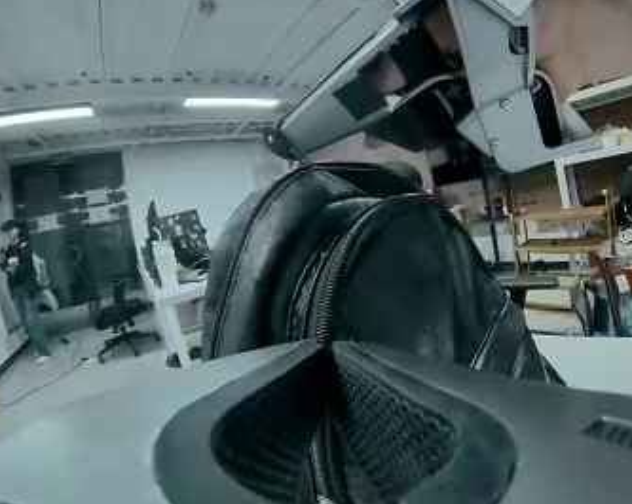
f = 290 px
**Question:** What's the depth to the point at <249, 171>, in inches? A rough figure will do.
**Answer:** Its depth is about 182 inches.

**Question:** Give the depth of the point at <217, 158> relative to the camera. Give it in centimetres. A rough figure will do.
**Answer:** Roughly 434 centimetres from the viewpoint.

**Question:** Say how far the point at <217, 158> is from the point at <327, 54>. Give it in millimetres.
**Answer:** Around 2421 millimetres, point to point.

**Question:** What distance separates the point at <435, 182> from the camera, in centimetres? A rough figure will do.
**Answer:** 273 centimetres.

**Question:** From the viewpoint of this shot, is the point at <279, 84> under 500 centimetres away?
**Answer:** yes

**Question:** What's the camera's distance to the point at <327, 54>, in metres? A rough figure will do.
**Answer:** Maybe 2.89 metres.

